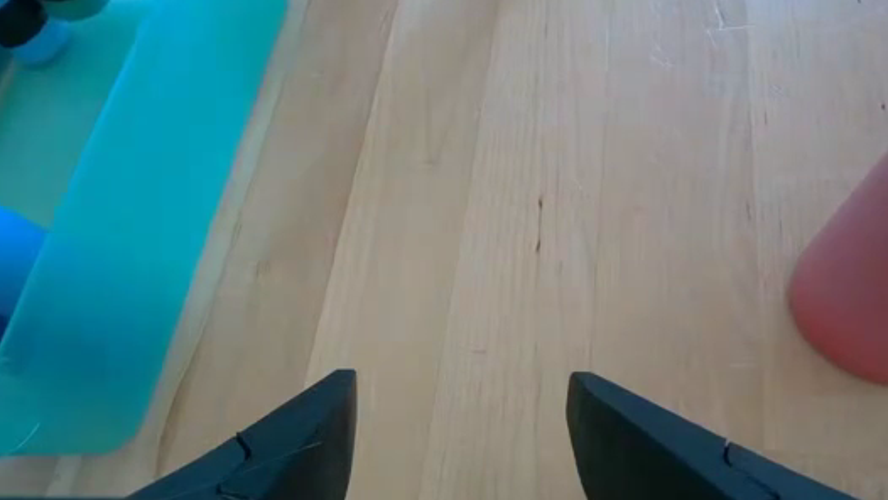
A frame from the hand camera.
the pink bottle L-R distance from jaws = 0.095 meters right
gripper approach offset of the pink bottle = 0.022 meters
